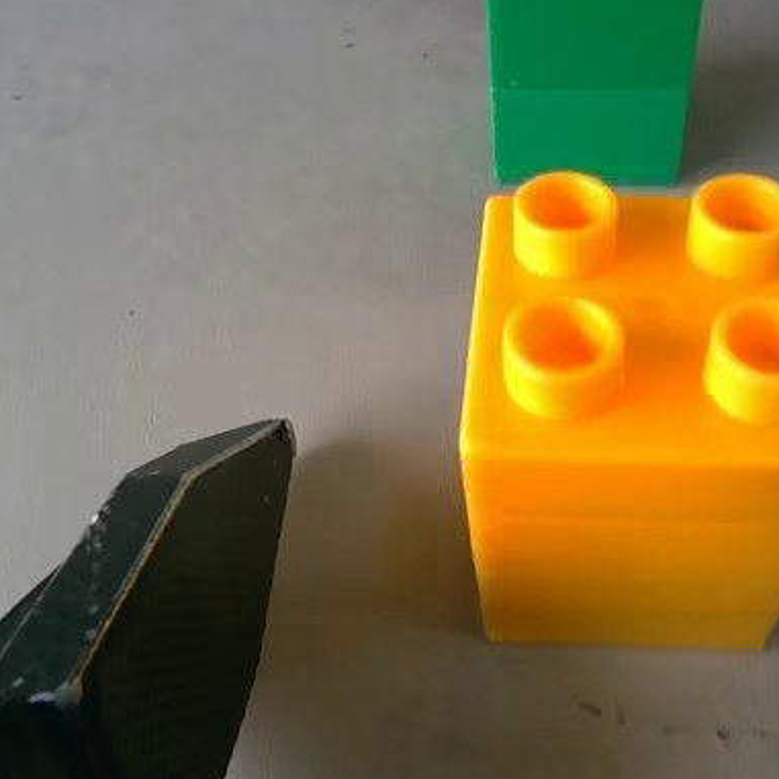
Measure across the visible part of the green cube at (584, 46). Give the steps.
Real size ≈ 3.1 cm
Edges: (489, 46), (698, 46)
Size in pixels = 698 - 489 = 209 px
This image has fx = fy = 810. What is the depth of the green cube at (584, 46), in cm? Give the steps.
Depth = focal length * real size / size in pixels = 810 * 3.1 / 209 = 12.0 cm
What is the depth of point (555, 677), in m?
0.092
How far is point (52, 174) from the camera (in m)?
0.151
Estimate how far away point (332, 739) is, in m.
0.087
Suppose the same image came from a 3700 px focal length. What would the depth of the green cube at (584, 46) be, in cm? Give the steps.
Depth = focal length * real size / size in pixels = 3700 * 3.1 / 209 = 54.9 cm
